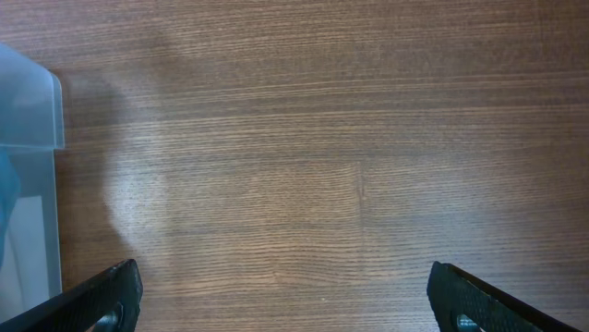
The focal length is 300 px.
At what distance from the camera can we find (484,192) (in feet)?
0.837

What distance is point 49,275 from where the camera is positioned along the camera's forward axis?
0.246 meters

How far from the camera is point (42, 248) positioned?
24.2 centimetres

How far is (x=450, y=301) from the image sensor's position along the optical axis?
8.5 cm

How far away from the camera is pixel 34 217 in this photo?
0.235 metres

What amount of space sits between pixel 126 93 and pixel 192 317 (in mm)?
202

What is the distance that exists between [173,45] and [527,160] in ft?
1.064

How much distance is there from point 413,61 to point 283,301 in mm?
234

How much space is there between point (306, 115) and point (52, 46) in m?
0.236

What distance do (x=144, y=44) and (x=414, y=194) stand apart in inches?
10.63

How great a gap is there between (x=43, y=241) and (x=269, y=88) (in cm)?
22.7

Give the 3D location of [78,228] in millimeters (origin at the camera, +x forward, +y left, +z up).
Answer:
(255, 187, -54)

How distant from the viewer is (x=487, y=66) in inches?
10.25

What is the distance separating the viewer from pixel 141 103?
0.261 meters

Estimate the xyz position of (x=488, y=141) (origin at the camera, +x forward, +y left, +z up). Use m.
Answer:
(0.257, -0.167, 0.021)

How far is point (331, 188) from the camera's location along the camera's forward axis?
0.256m

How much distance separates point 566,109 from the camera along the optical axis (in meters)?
0.258

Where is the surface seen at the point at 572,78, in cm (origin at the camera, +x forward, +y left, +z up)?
(25.9, -24.1, 7.6)
